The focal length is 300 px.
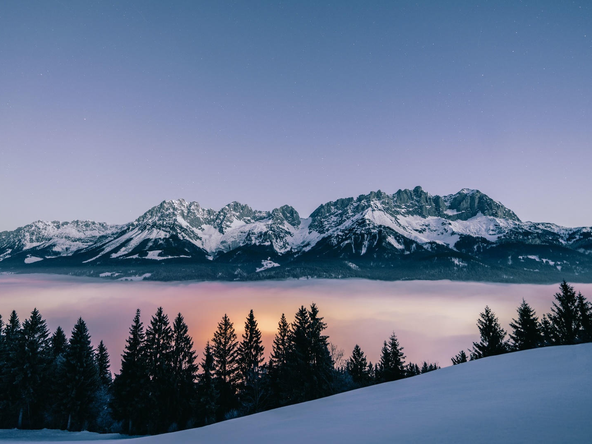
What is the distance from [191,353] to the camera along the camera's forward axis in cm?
4728

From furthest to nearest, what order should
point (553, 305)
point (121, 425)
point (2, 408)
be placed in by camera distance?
point (553, 305), point (121, 425), point (2, 408)

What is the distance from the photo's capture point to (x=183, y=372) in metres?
45.6

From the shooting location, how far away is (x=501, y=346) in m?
53.7

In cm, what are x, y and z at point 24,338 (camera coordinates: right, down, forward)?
(-3962, 1714, 3882)

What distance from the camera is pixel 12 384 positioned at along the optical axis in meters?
37.2

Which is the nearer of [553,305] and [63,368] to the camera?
[63,368]

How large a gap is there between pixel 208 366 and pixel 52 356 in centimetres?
2351

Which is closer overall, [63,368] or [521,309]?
[63,368]

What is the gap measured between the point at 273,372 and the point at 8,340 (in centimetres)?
4142

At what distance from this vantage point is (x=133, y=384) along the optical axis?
40.5 metres

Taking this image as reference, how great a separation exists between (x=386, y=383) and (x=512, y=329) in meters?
50.7

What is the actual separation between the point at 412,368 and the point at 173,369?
48.6m

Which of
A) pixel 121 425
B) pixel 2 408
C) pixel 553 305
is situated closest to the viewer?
pixel 2 408

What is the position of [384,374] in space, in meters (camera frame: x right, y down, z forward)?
(15.28, 27.82, 56.83)

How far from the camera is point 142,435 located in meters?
40.6

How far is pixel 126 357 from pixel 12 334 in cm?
1777

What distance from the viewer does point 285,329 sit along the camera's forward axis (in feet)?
192

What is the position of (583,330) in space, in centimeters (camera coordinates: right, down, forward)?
(4141, 1613, 4997)

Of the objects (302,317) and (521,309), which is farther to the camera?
(521,309)

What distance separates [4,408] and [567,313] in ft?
279

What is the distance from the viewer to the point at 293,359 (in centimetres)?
4258

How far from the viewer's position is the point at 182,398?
43287 mm
